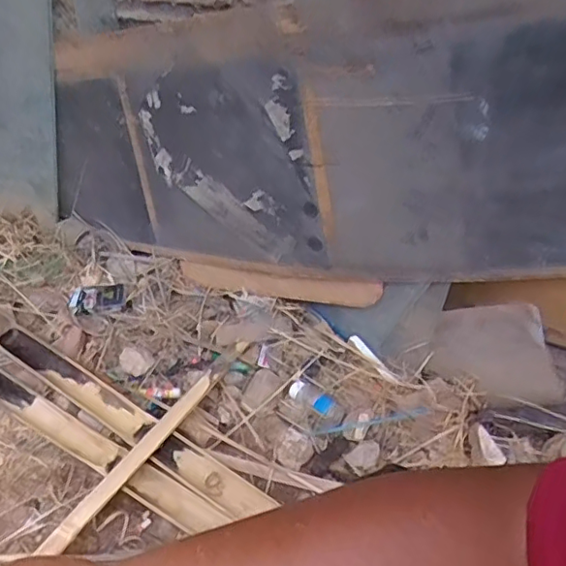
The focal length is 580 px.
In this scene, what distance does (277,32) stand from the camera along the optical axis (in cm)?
82.2

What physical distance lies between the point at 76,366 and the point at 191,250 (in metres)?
0.319

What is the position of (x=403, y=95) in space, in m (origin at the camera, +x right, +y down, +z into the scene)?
(0.163, -0.254, 0.784)

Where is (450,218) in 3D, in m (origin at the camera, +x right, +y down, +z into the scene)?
(0.250, -0.096, 0.865)

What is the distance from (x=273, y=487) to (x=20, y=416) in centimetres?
45.7

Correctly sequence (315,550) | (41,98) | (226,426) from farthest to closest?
(41,98) → (226,426) → (315,550)

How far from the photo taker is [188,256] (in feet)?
3.920

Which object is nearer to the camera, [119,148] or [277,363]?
[277,363]

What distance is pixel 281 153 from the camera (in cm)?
91.7

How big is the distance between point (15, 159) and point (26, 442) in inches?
28.62

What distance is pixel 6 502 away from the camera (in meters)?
0.912

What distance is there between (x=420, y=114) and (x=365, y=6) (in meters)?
0.160

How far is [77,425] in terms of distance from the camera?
96.7 cm

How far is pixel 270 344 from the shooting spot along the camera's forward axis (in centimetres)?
103.0

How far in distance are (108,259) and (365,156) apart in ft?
2.169

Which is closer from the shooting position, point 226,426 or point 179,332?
point 226,426

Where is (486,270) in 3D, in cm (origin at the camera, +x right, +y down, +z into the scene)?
(31.7, -1.9, 90.4)

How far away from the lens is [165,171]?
3.674 ft

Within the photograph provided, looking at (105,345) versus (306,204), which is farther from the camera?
(105,345)

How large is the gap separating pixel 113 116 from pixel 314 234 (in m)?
0.505

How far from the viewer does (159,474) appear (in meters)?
0.888

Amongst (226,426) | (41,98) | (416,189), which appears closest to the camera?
(416,189)

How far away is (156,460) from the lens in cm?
89.8
